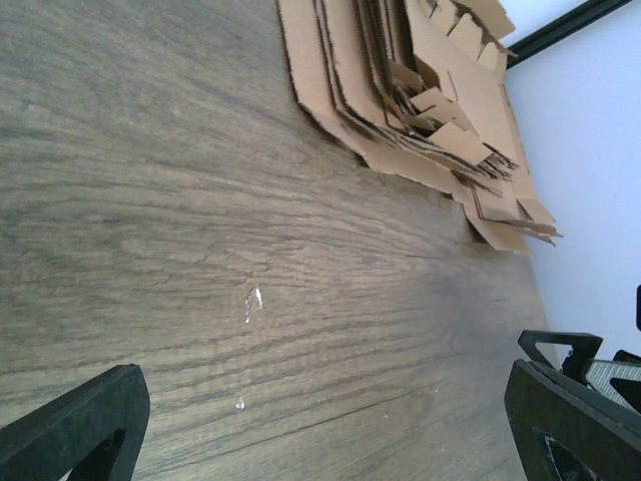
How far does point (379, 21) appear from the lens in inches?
17.01

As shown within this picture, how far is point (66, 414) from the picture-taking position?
0.07 meters

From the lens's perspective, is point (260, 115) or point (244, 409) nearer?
point (244, 409)

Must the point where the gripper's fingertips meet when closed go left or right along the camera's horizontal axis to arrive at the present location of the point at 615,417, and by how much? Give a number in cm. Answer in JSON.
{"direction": "right", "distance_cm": 4.8}

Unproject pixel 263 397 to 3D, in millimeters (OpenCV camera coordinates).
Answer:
(-35, 89, 228)

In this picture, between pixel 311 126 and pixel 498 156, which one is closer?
pixel 311 126

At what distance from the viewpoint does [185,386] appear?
0.20 m

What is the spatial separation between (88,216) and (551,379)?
0.645 ft

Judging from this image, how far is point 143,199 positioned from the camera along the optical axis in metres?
0.21

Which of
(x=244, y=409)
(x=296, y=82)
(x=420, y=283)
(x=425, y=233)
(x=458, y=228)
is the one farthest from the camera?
(x=458, y=228)

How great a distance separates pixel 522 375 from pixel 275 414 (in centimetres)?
17.5

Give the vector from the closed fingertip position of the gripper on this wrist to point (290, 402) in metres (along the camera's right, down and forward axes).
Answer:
(-0.021, 0.063, 0.146)

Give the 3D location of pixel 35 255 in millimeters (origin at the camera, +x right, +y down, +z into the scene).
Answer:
(-124, 5, 167)

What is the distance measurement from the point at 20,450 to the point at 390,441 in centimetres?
28.2

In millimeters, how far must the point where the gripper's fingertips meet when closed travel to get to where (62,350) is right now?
131

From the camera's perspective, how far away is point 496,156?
0.56m

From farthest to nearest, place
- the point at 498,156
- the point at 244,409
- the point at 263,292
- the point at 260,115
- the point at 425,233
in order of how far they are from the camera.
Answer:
the point at 498,156 → the point at 425,233 → the point at 260,115 → the point at 263,292 → the point at 244,409

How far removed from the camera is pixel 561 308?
70.6 centimetres

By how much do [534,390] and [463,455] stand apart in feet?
1.10

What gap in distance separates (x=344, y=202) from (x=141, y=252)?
7.21 inches

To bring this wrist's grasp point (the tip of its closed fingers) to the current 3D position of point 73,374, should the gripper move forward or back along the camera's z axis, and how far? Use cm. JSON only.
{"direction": "forward", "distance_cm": 7.0}

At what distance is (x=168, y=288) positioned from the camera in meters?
0.21

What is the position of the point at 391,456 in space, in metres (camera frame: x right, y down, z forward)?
(0.050, 0.159, 0.292)

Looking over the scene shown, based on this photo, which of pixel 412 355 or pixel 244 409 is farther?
pixel 412 355

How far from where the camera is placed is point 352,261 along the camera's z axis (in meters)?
0.33

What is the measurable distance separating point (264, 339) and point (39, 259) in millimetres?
125

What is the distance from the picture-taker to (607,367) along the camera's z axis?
265 millimetres
